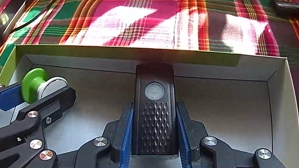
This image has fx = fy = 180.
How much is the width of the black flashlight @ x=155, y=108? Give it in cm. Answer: Close to 2.6 cm.
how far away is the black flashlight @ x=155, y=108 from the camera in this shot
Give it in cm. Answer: 10.9 cm from the camera.
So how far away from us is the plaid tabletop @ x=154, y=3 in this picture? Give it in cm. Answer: Close to 20.5 cm.
